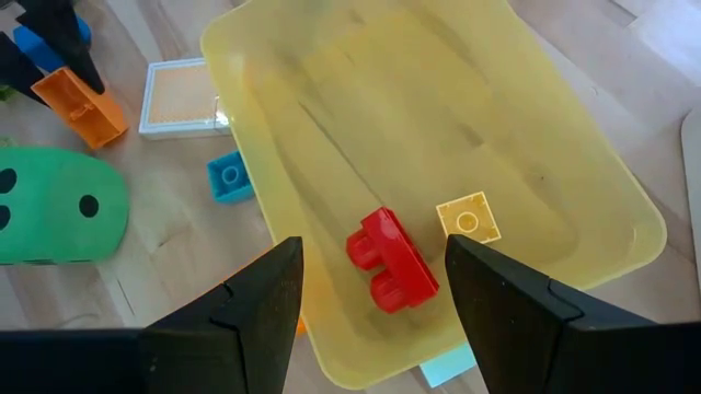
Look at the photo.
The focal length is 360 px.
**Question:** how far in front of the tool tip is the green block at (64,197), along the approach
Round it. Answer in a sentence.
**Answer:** For the fingertips to be even with the green block at (64,197), the arm must advance 5 inches.

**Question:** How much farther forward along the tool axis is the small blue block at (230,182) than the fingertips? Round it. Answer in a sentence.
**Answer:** Depth-wise, along the approach, the small blue block at (230,182) lies in front of the fingers by 6 inches.

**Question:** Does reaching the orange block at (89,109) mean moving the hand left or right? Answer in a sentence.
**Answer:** In this image, the orange block at (89,109) sits on the gripper's left.

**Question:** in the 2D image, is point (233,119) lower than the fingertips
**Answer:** No.

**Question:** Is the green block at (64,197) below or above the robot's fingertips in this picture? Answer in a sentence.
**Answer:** The green block at (64,197) appears above the robot's fingertips in the picture.

